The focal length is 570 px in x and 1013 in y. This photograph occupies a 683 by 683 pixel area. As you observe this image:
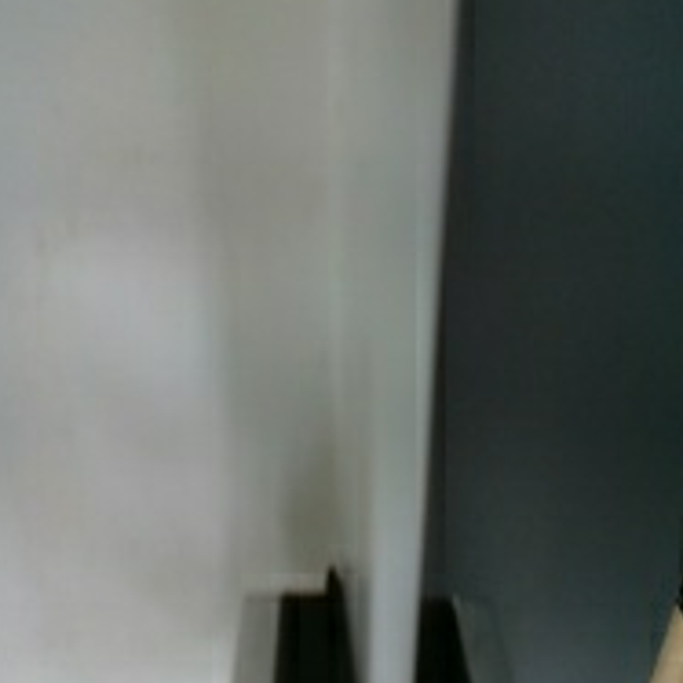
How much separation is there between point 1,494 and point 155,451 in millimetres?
38

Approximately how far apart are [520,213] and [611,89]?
3.3cm

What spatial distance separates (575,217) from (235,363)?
0.388 ft

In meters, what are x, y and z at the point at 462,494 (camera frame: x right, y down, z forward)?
(0.046, 0.033, 0.223)

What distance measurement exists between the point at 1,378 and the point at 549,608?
23.1 cm

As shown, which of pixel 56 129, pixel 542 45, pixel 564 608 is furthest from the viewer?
pixel 564 608

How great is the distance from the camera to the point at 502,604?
0.866 ft

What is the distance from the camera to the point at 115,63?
0.12 m

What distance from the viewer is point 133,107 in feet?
0.41

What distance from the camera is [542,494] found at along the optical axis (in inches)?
9.48

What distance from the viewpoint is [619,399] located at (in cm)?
22.8

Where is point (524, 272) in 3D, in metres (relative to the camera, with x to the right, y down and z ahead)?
(0.062, -0.013, 0.198)

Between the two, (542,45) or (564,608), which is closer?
(542,45)

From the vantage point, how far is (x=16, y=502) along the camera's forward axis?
145mm

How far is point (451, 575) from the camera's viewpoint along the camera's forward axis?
0.23 meters

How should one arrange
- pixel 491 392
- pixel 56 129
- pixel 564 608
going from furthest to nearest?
pixel 564 608, pixel 491 392, pixel 56 129

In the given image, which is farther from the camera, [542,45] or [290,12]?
[542,45]

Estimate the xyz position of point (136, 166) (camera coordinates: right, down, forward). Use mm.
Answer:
(-45, -22, 128)

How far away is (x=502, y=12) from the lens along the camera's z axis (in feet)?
0.54

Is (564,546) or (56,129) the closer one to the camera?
(56,129)

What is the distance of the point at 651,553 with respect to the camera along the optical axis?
26.7 cm

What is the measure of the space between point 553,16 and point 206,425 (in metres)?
0.12

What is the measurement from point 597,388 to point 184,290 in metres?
0.16
